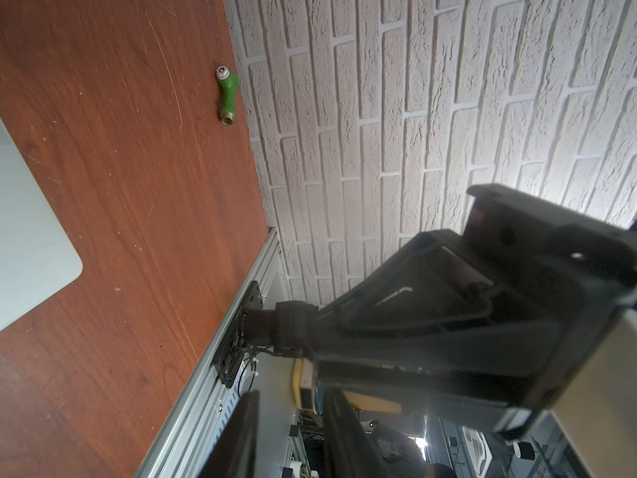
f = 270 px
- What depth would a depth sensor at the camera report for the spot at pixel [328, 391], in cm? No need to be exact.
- 9 cm.
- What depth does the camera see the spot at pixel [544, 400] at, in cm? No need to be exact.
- 11 cm.
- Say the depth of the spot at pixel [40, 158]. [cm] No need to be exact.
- 18 cm.
